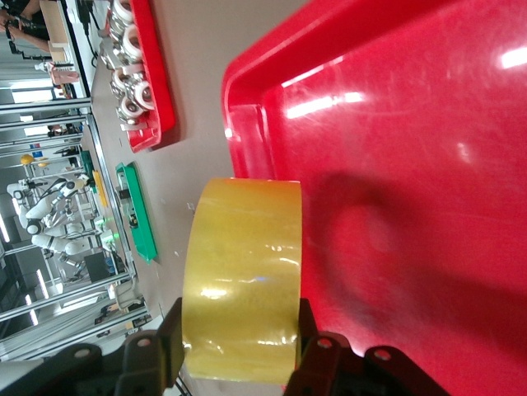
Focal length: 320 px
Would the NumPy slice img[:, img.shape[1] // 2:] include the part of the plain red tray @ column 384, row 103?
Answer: Yes.
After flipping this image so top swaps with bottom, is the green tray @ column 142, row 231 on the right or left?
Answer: Left.
